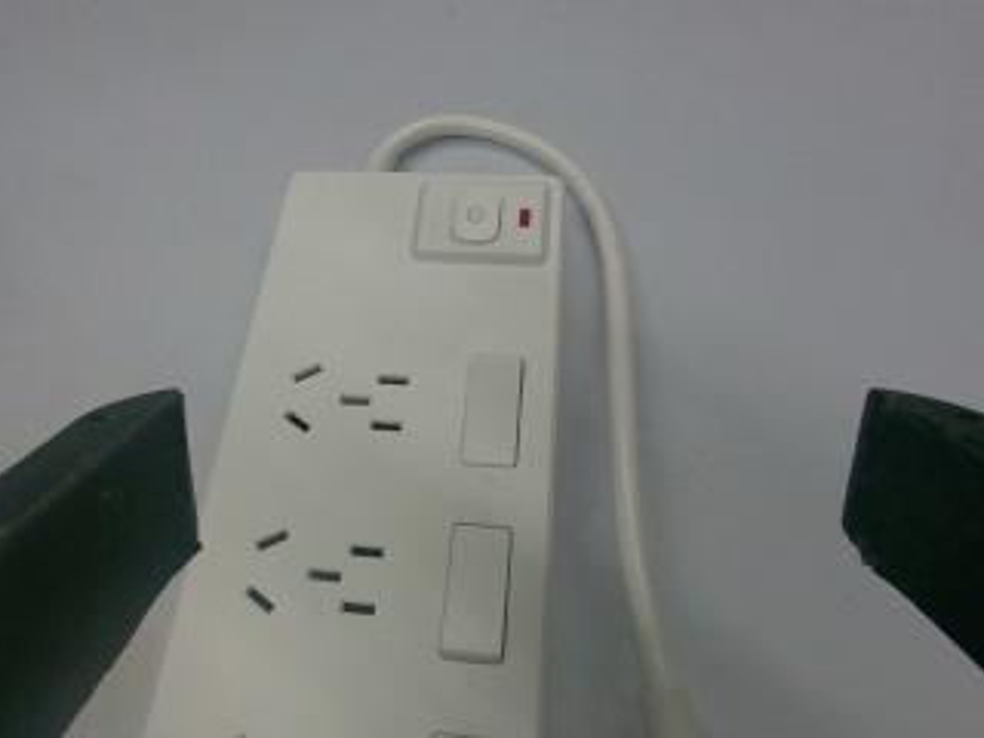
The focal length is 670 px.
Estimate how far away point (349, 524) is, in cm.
16.0
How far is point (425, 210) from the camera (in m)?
0.197
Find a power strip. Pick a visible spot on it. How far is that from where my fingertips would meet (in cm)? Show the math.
Where the fingertips would meet: pixel (506, 407), depth ≈ 11.2 cm
Power strip: pixel (392, 462), depth ≈ 16.6 cm
Ahead = object depth - fingertip depth = 16.6 - 11.2 = 5.4 cm
Right of the fingertips ≈ -2.4 cm
Down from the fingertips ≈ 1.7 cm
Straight-line distance = √(ahead² + right² + down²) = √(5.4² + (-2.4)² + 1.7²) = 6.1 cm
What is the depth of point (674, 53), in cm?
24.9
